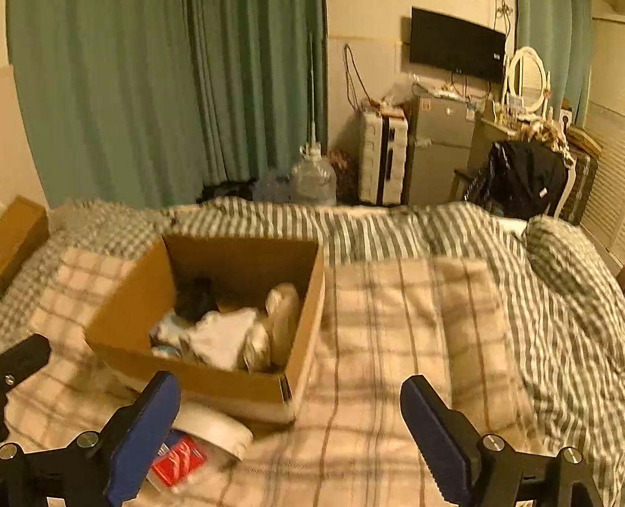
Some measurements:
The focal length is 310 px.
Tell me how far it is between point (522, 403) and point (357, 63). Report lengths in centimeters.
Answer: 209.9cm
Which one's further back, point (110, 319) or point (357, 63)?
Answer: point (357, 63)
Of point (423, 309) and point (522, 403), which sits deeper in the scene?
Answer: point (423, 309)
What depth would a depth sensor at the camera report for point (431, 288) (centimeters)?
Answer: 38.7cm
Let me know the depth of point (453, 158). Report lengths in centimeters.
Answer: 176.2cm
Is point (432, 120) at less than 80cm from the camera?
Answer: no
